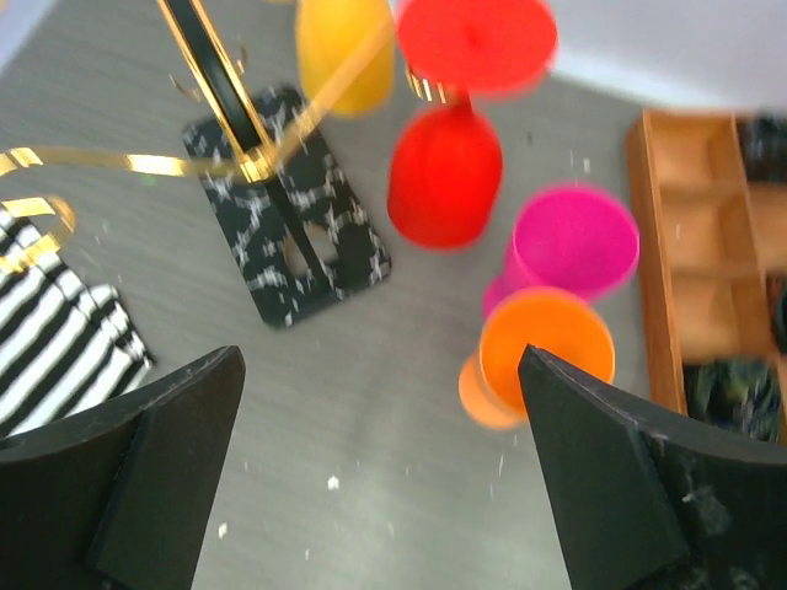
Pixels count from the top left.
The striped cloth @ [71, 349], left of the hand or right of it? Left.
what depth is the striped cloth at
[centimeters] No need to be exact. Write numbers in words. Forty-seven centimetres.
